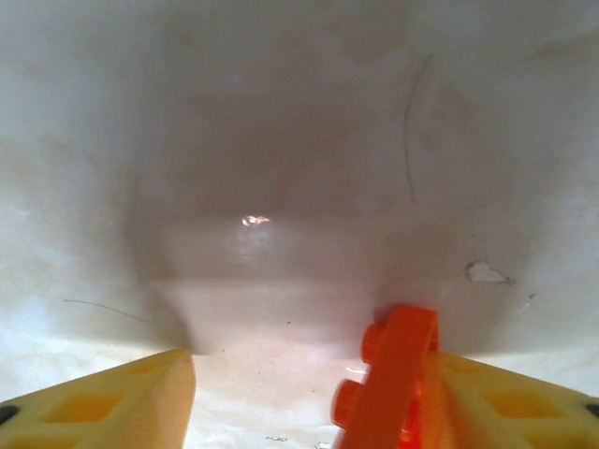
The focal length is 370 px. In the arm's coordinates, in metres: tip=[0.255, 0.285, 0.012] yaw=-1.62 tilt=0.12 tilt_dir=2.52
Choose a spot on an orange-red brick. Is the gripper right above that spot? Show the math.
Orange-red brick: pixel (388, 375)
Where the gripper would land: (302, 354)
Error right in the image ≈ 0.017 m
Error up in the image ≈ 0.017 m (measured parallel to the ground, though from here the point appears below the landing spot)
Image right, in the arm's axes = (cos(yaw), sin(yaw)) = (cos(-1.62), sin(-1.62)) = (-0.049, -0.999)
Image up, in the arm's axes = (-sin(yaw), cos(yaw)) = (0.999, -0.049)
Move = error right * image right + error up * image up = 0.017 * (-0.049, -0.999) + 0.017 * (0.999, -0.049) = (0.016, -0.018) m
New position = tip + move = (0.255, 0.285) + (0.016, -0.018) = (0.271, 0.267) m
Length of the move = sqrt(0.016^2 + (-0.018)^2) = 0.024 m
Lined up (within 0.02 m)? 0.024 >= 0.02, so no
